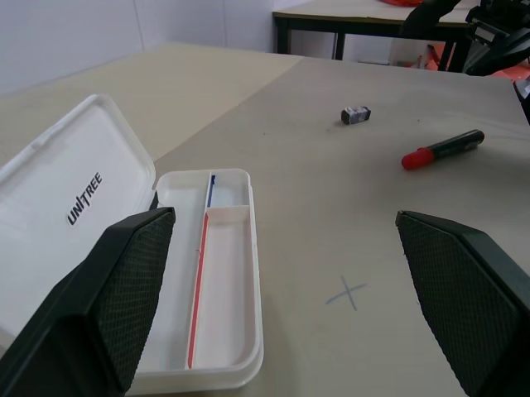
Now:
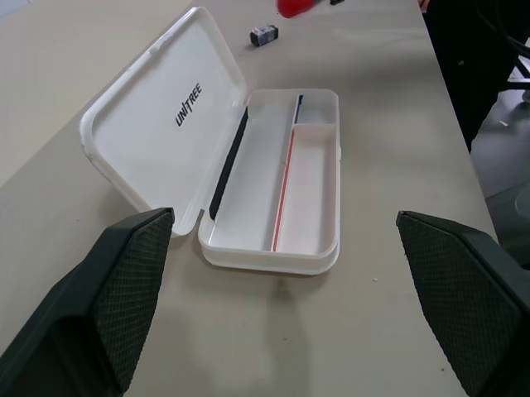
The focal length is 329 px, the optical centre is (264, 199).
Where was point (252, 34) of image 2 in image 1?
[344, 112]
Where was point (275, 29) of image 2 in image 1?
[367, 111]
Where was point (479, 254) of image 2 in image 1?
on the gripper
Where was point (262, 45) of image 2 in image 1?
[352, 124]
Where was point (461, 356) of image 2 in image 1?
on the gripper
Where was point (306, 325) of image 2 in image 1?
out of view
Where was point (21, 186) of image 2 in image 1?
hidden
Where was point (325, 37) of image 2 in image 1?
[418, 128]
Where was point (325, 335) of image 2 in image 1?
out of view
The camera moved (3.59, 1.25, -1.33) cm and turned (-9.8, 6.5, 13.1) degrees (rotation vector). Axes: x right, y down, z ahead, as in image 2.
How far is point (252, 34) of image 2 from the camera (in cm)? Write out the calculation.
Match in image 1: (344, 112)
Lens distortion: small
Without the rotation = (344, 112) rotated by (9.8, -6.5, -13.1) degrees = (280, 38)
Parallax in x = 280 - 252 = 28 px
Pixels from centre = 280 - 264 = 16 px
Depth = (focal length * move right - pixels from centre * move ahead) / parallax = (329 * 3.59 - 16 * (-1.33)) / 28 = (1181.11 - (-21.28)) / 28 = 1202.39 / 28 = 42.9 cm
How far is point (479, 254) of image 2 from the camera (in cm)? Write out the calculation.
Match in image 1: it moves with the camera, so can't triangulate
Depth ~ 6.8 cm
